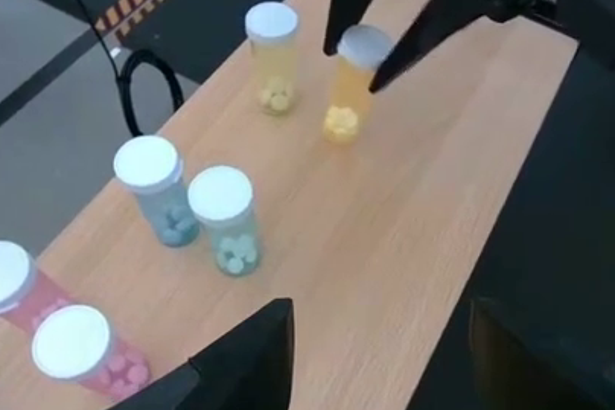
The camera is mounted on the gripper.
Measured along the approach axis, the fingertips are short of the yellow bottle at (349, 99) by 7.1 in.
